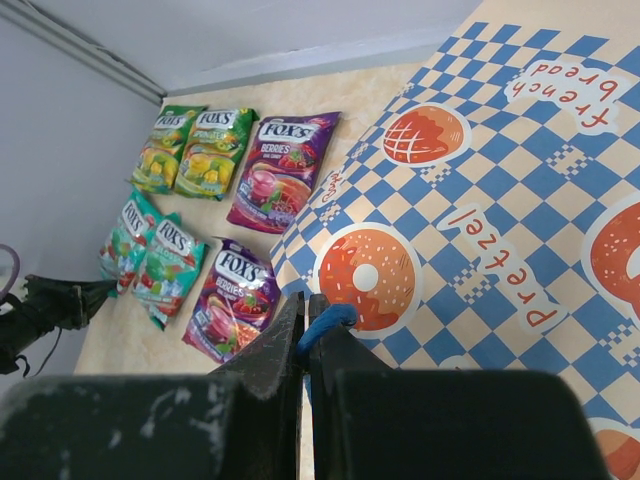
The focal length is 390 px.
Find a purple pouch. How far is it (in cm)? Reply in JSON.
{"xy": [290, 144], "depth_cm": 48.3}
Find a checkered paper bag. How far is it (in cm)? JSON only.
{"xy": [474, 225], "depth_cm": 15.1}
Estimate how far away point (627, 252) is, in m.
0.13
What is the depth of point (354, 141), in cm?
46.6
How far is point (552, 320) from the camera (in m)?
0.13
